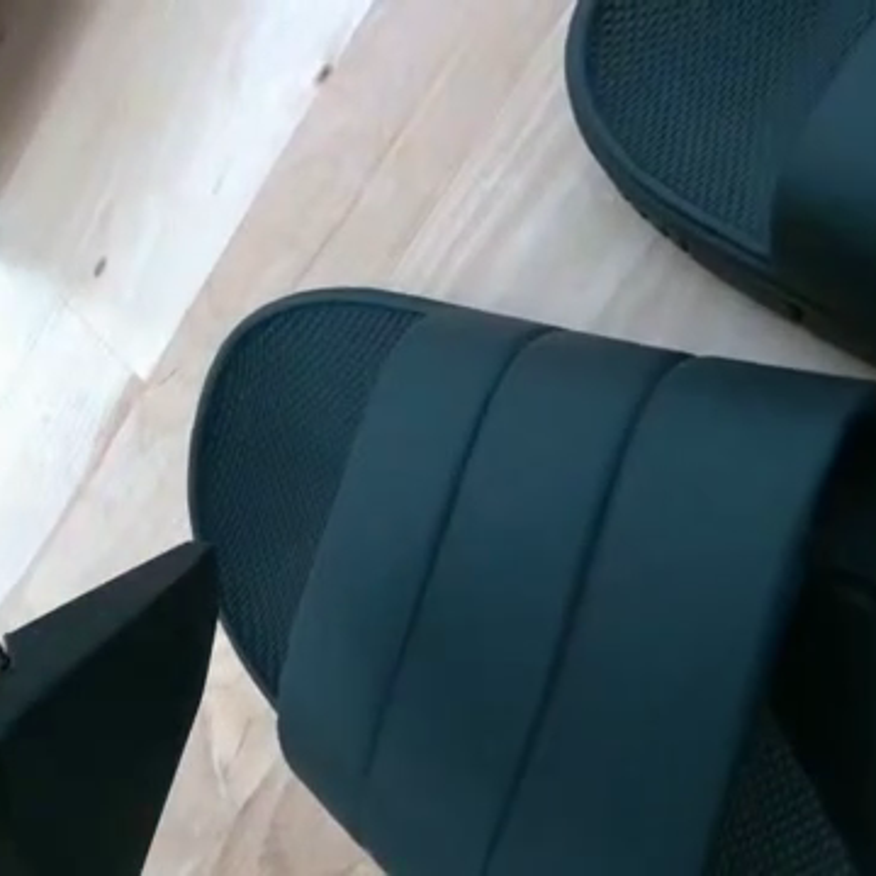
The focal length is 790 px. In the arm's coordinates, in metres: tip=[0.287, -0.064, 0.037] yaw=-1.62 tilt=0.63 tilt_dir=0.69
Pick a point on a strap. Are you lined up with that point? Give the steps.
Strap: pixel (512, 733)
Where the gripper would land, going straight down: (485, 582)
Error right in the picture ≈ 0.006 m
Error up in the picture ≈ -0.019 m
Picture right, in the arm's axes = (cos(yaw), sin(yaw)) = (cos(-1.62), sin(-1.62)) = (-0.049, -0.999)
Picture up, in the arm's axes = (-sin(yaw), cos(yaw)) = (0.999, -0.049)
Move = error right · picture right + error up · picture up = 0.006 · (-0.049, -0.999) + (-0.019) · (0.999, -0.049) = (-0.019, -0.005) m
New position = tip + move = (0.287, -0.064) + (-0.019, -0.005) = (0.268, -0.069) m
Distance to move = √((-0.019)² + (-0.005)²) = 0.01965 m
Lined up (within 0.02 m)? 0.01965 < 0.02, so yes
